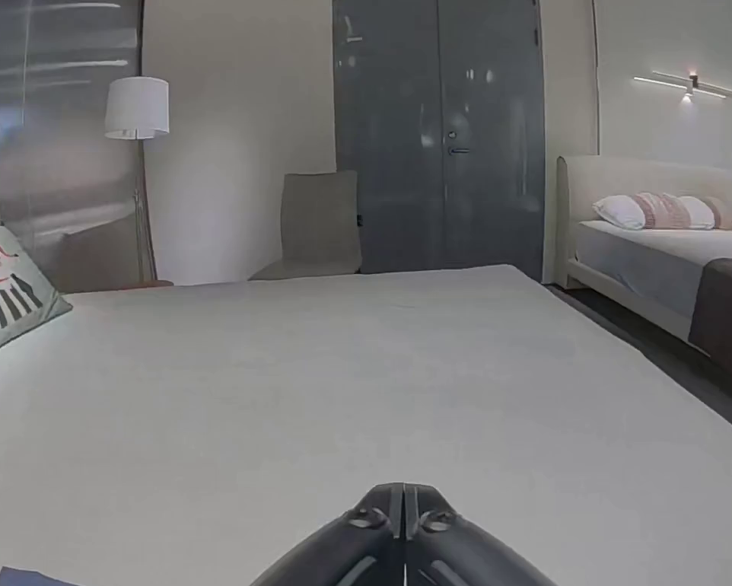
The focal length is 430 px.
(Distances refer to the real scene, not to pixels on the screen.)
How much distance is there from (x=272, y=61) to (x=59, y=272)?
1846 mm

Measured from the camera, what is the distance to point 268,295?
3.886 ft

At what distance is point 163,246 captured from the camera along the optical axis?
282.9 cm

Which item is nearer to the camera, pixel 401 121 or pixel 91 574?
pixel 91 574

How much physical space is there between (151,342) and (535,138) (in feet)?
9.063

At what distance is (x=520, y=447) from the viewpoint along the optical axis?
0.462 m

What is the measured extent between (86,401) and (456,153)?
104.92 inches

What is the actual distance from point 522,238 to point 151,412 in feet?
9.277

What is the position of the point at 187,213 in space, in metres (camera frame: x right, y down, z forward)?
(-1.228, -0.541, 2.795)

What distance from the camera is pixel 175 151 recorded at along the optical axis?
2.697 metres

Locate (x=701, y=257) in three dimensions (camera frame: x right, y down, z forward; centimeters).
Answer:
(140.6, -15.8, 144.8)

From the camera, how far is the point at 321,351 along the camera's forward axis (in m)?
0.793

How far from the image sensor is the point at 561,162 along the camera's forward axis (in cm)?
270.8

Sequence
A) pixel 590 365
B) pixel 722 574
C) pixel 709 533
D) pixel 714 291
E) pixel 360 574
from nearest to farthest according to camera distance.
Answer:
pixel 360 574 → pixel 722 574 → pixel 709 533 → pixel 590 365 → pixel 714 291

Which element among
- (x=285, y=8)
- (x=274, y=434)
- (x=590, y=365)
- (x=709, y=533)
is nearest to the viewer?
(x=709, y=533)

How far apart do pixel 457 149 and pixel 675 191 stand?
165.3 centimetres

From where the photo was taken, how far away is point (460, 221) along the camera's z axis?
9.552 ft

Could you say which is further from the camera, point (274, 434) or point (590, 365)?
point (590, 365)

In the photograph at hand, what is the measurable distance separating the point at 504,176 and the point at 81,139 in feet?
8.823

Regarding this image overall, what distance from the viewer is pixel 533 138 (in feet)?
9.038

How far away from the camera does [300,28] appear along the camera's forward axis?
254.5 cm

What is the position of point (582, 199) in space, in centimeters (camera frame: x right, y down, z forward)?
(144.2, -63.8, 261.7)

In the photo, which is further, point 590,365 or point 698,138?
point 698,138
